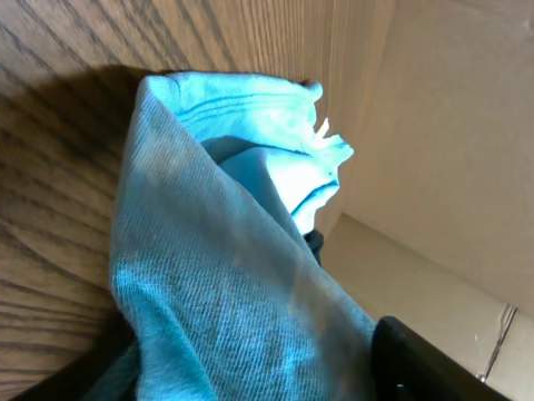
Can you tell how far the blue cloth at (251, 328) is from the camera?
It's roughly 3 inches from the lens.

